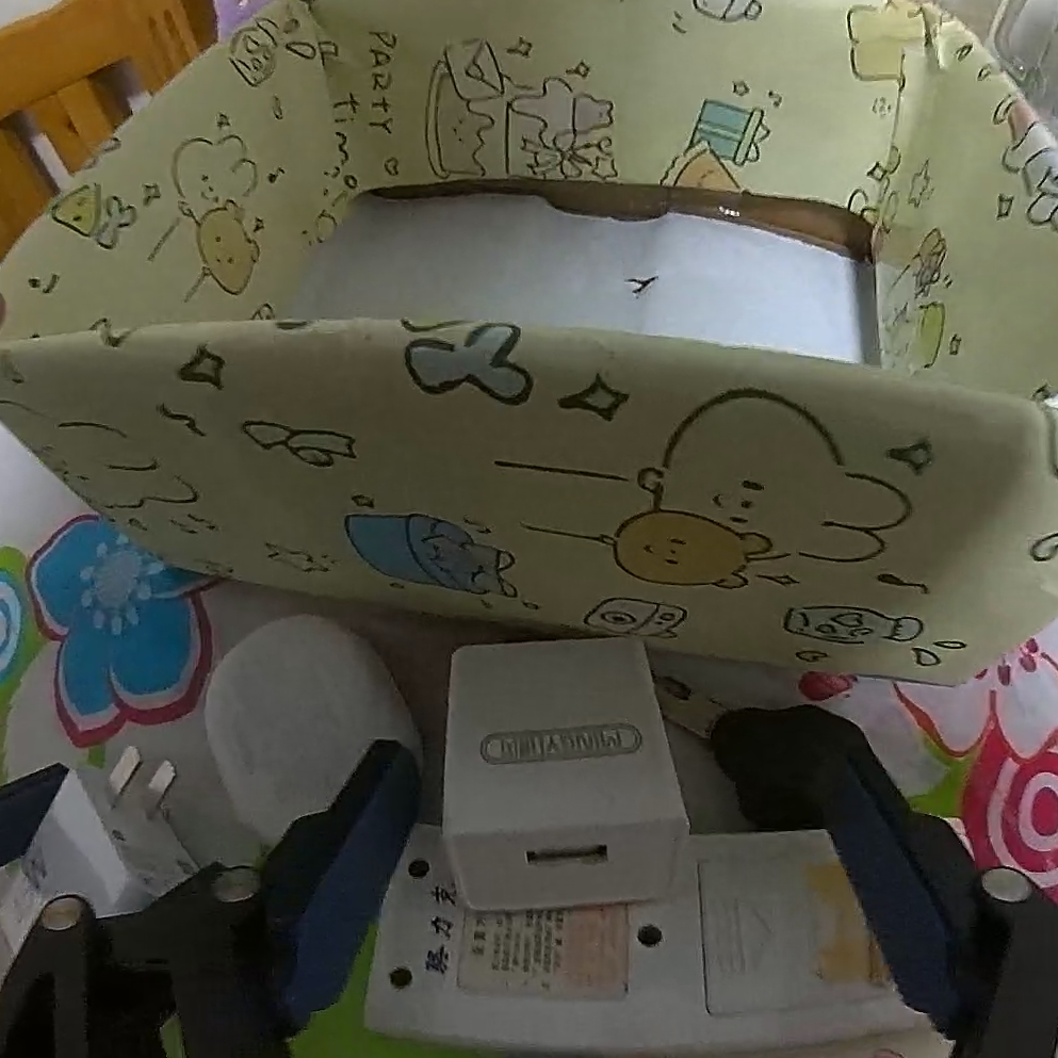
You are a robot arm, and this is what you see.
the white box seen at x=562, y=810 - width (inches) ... 1.5
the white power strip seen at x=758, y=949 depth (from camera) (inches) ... 4.0
